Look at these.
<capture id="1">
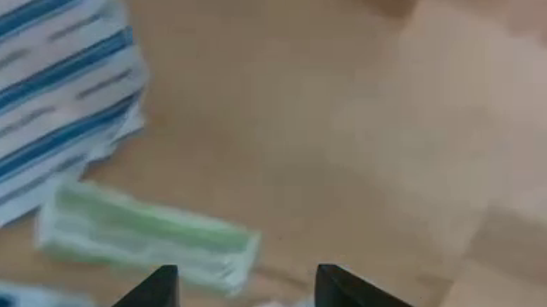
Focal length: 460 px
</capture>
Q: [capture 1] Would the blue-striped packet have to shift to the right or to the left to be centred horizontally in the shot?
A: right
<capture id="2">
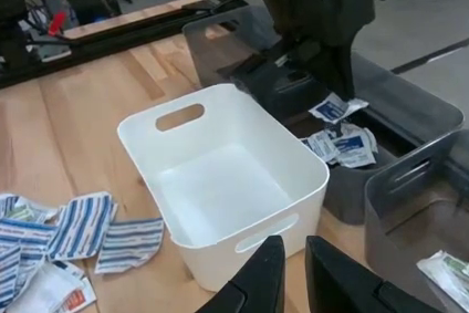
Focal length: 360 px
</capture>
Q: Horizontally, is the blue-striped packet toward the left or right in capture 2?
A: left
